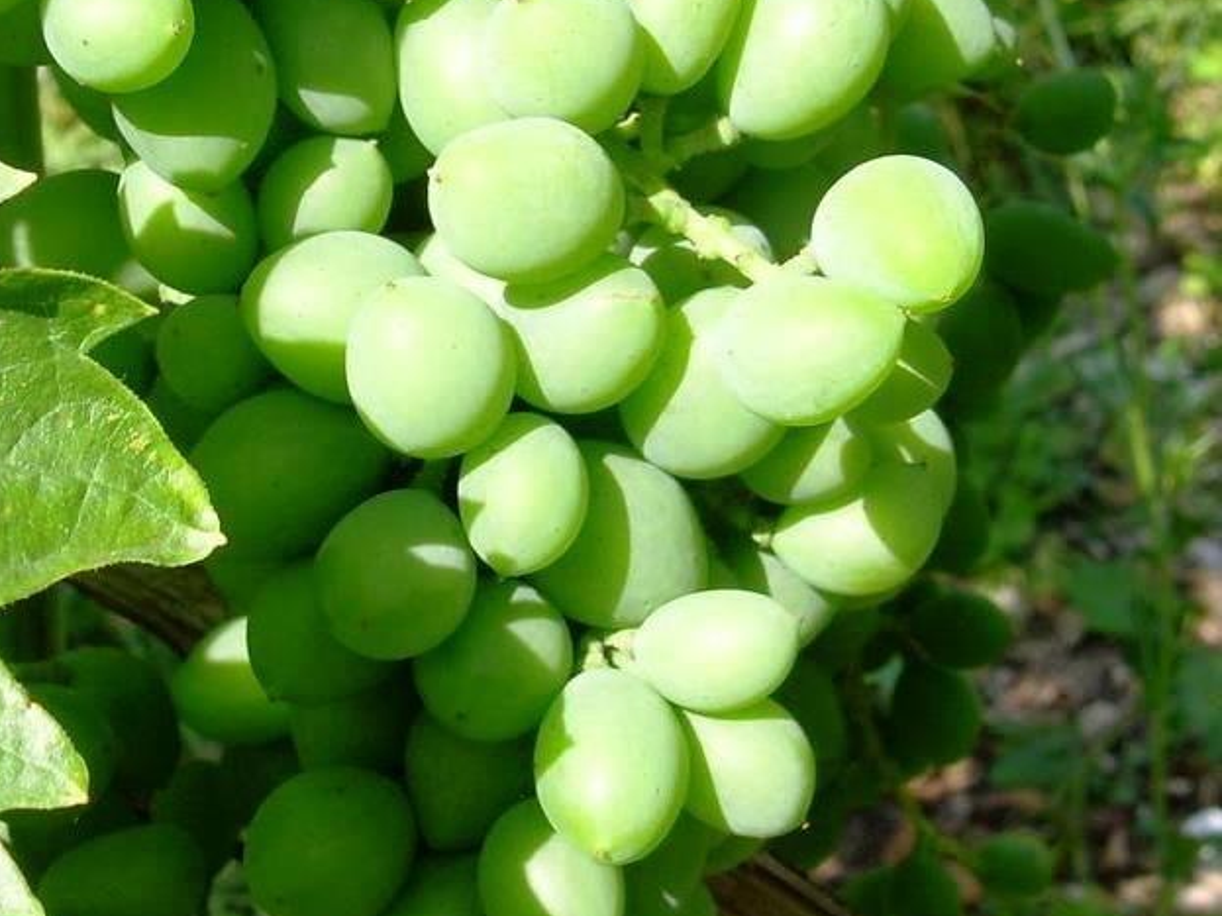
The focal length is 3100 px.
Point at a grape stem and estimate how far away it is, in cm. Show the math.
Location: (689, 218)
Edges: (609, 153), (769, 277)
Span in pixels = √((769 − 609)² + (277 − 153)²) = 202 px
Real span ≈ 1.9 cm
Distance = focal length × real span / span in pixels = 3100 × 1.9 / 202 = 29.2 cm
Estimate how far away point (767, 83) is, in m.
0.299
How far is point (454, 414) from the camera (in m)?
0.285
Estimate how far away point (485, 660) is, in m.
0.297
